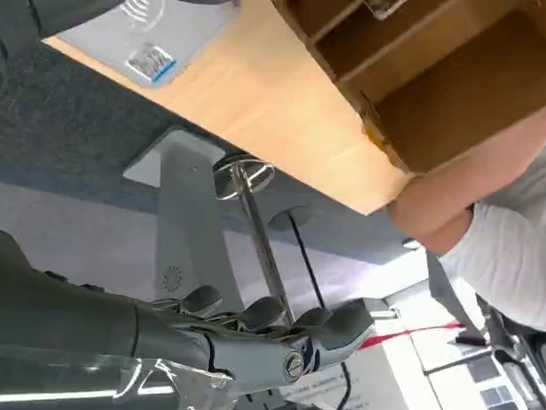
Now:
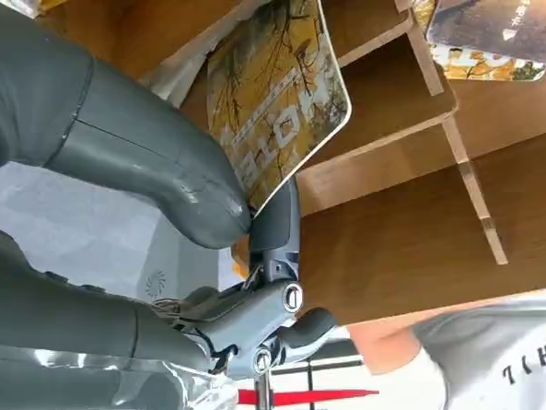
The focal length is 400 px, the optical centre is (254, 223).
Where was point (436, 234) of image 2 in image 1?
[514, 63]
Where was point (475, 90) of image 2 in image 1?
out of view
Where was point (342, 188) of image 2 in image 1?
[422, 57]
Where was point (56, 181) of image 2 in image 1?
[41, 212]
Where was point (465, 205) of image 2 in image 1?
[531, 35]
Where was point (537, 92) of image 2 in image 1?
out of view
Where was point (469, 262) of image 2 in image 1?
out of view
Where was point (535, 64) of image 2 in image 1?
out of view
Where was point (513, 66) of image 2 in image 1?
out of view
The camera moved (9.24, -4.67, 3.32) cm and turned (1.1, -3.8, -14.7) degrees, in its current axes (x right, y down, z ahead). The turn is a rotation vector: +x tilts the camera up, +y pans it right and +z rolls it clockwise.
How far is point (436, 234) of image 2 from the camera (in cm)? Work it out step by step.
Same point in image 1: (514, 63)
Lens distortion: small
Corrected for the turn = (514, 63) rotated by (-1.1, 3.8, 14.7) degrees = (585, 142)
Disparity in x = 585 - 436 = 149 px
Pixels from centre = 585 - 254 = 331 px
Depth = (focal length * move right - pixels from centre * move ahead) / disparity = (400 * 9.24 - 331 * 3.32) / 149 = (3696 - 1098.92) / 149 = 2597.08 / 149 = 17.4 cm
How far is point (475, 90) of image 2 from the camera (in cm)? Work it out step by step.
Same point in image 1: out of view, so can't triangulate
Depth by eye: about 15.1 cm
